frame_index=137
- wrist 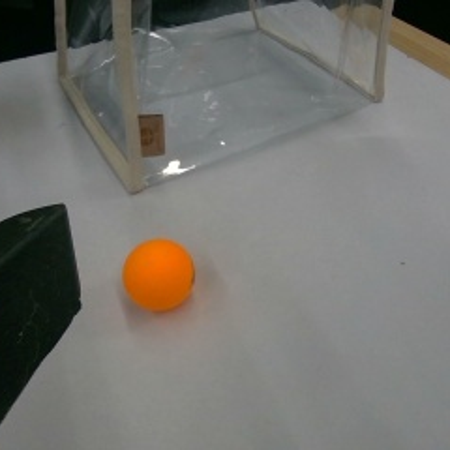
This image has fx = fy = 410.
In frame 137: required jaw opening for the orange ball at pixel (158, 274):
38 mm
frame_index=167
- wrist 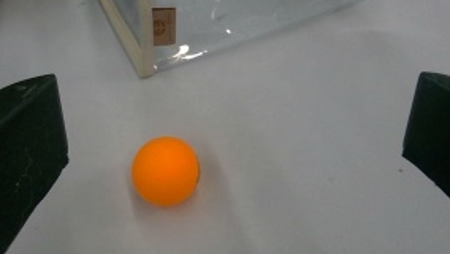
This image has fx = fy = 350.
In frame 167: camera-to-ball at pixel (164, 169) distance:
188 mm
